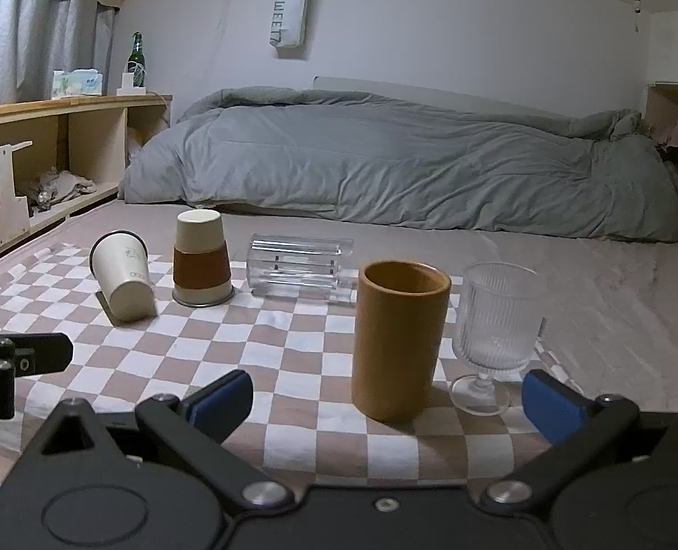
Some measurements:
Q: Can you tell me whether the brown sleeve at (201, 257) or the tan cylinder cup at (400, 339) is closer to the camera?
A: the tan cylinder cup
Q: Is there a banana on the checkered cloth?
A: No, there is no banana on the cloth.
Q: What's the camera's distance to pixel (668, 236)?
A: around 109.3 centimeters
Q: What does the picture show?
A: A robot gripper faces several cups and glasses on a brown-and-white checkered cloth, with a grey blanket behind them.
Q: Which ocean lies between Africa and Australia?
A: The Indian Ocean
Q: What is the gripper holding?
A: The gripper isn't holding anything.
